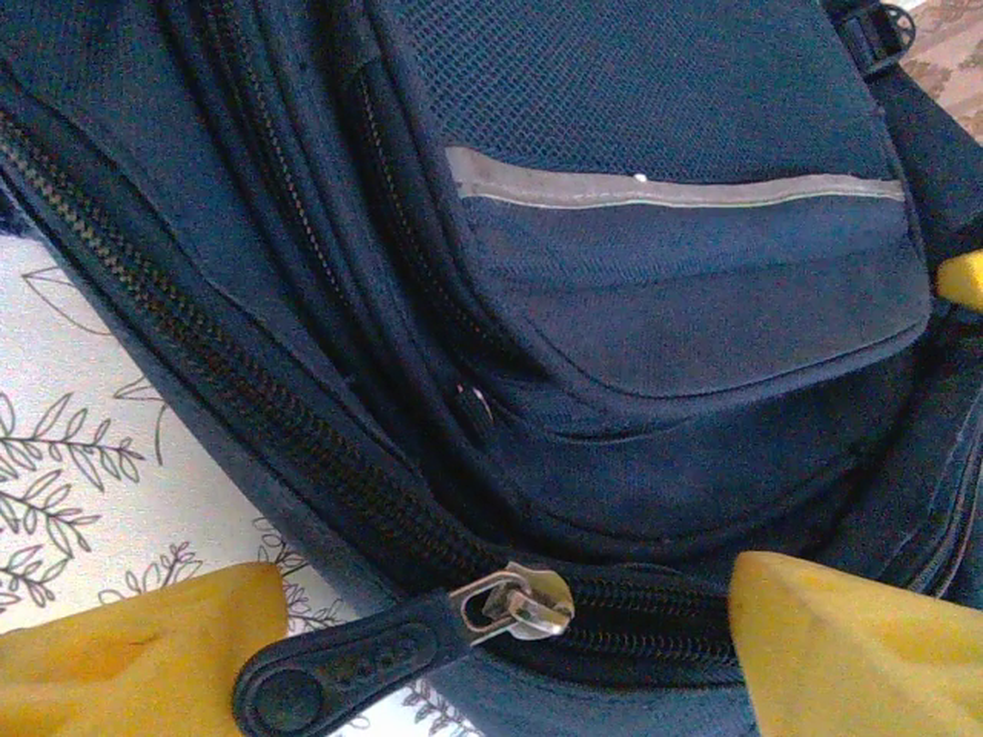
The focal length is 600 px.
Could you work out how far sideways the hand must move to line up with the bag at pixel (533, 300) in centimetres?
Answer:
right by 0.4cm
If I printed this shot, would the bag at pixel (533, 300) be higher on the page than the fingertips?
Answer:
yes
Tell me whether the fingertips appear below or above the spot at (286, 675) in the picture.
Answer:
above
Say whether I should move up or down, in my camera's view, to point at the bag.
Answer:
up
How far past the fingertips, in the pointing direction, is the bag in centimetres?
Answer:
2.8cm
